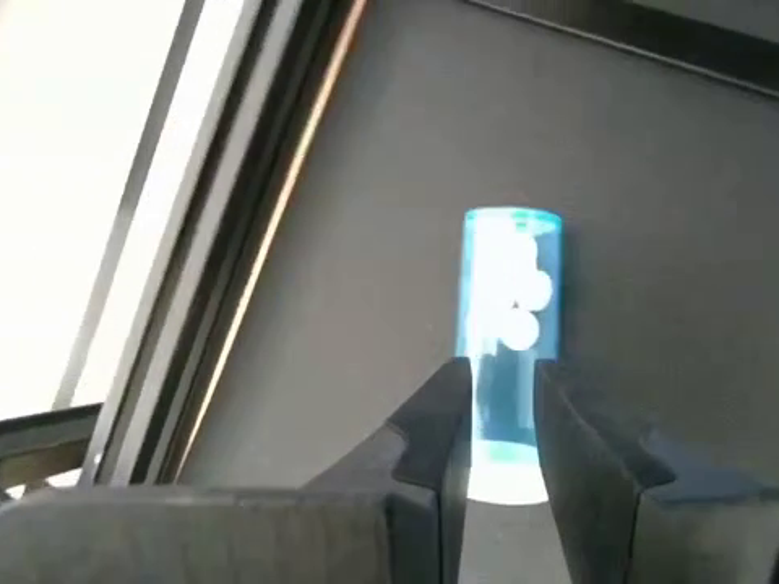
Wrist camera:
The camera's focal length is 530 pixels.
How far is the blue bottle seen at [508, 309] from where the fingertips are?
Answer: 18 mm
